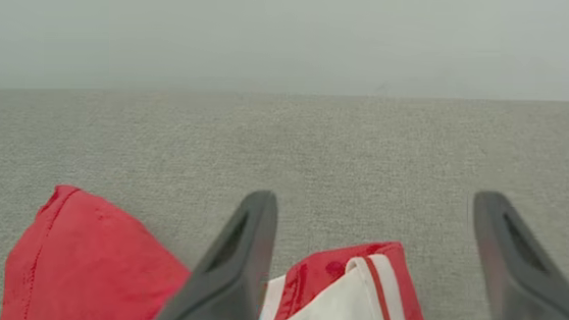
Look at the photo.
Prompt: the depth at the point at (473, 176)?
Response: Approx. 32.2 cm

Prompt: Has the point at (325, 18) got more than 50 cm of space between it and the camera?
Response: Yes

Prompt: For this image, determine the depth of the point at (190, 70).
Response: Approx. 67.3 cm

Prompt: Looking from the camera, how much further away is the point at (170, 170) than the point at (60, 275)?
Response: Approx. 9.6 cm

Prompt: How far away does the point at (17, 145) sit from the point where this was shot?
Response: Approx. 41.3 cm

Prompt: Tell me the distance from the viewpoint to the point at (117, 162).
Response: Approx. 37.5 cm

Prompt: Using depth, how far is the point at (190, 70) from the point at (17, 145)?
Response: Approx. 29.2 cm

